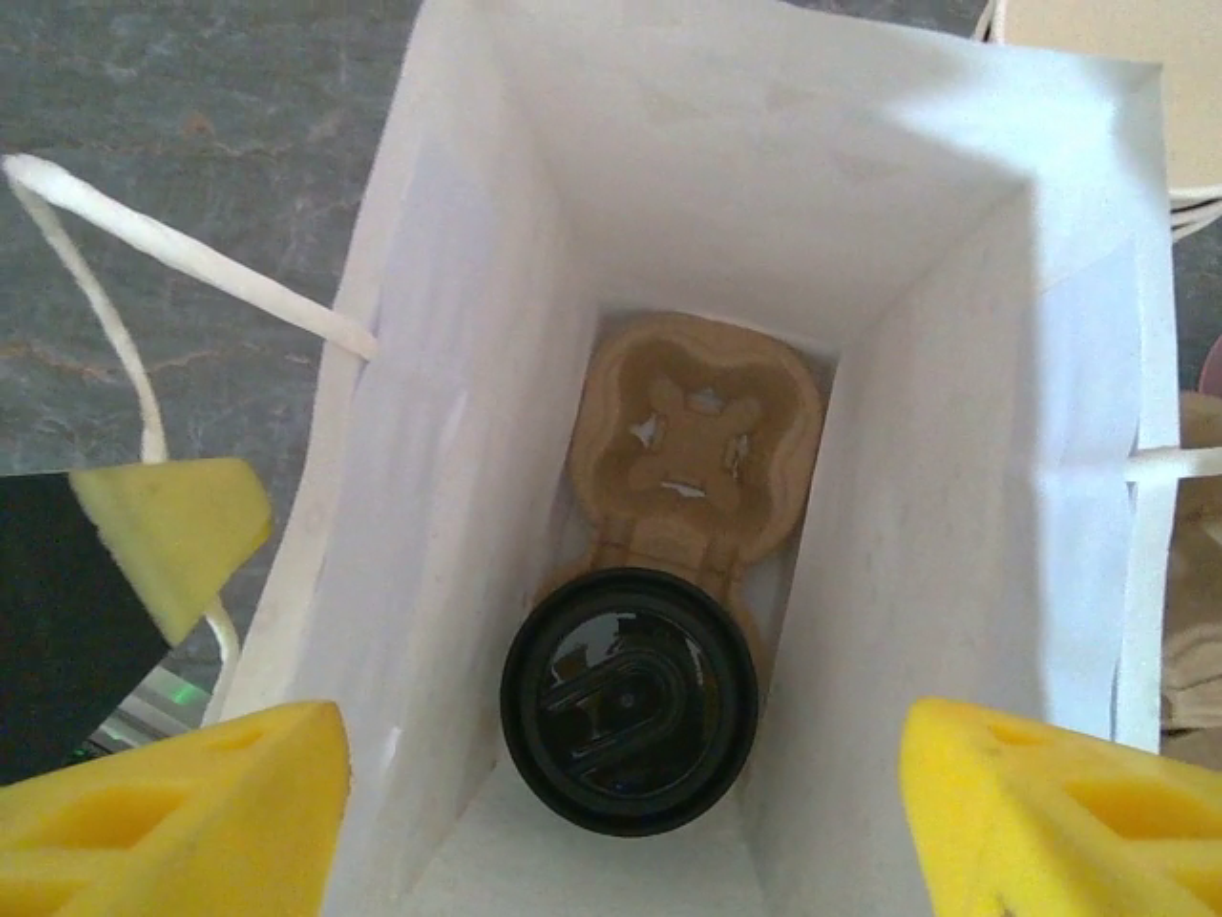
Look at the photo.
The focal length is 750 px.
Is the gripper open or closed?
It is open.
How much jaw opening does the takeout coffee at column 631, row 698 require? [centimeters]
8.9
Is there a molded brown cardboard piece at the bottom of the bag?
Yes, a molded brown cardboard piece lies at the bottom of the bag.
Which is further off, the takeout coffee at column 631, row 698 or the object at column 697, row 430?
object at column 697, row 430
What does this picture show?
It shows a view down into a white paper bag holding a cup with a black lid and a brown cardboard cup carrier, with yellow gripper fingers at the edges.
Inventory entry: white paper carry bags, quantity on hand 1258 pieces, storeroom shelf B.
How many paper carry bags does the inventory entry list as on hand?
1258 pieces
